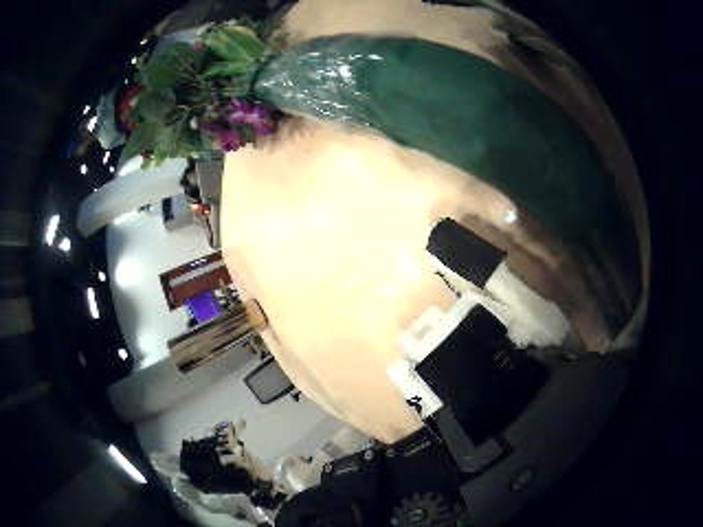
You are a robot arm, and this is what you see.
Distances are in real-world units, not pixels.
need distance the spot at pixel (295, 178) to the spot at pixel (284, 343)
40.6 centimetres
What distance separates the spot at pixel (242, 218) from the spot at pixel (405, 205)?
30.9 centimetres
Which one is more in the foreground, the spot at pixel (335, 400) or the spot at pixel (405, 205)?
the spot at pixel (405, 205)
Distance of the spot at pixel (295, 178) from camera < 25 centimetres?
yes
